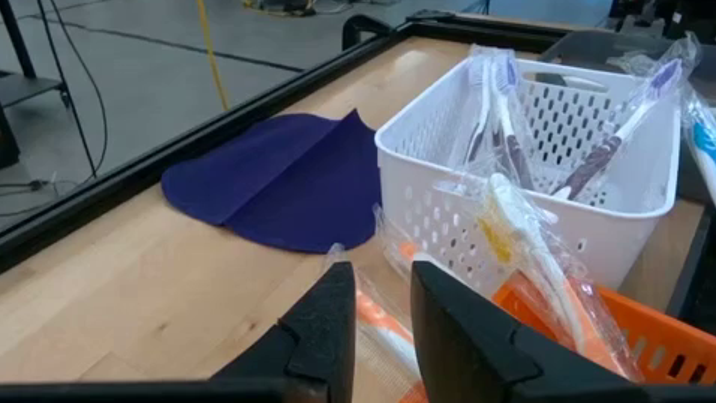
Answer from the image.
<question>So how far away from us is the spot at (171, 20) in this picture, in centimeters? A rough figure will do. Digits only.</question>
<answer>415</answer>
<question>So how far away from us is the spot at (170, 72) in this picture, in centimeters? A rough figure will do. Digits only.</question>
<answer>307</answer>
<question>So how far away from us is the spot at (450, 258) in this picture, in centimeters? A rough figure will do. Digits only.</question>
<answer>27</answer>
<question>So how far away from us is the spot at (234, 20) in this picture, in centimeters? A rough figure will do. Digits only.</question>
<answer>416</answer>
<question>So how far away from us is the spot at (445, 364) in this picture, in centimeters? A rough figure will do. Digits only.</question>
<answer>8</answer>
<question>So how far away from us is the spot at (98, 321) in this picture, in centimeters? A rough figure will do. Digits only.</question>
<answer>27</answer>
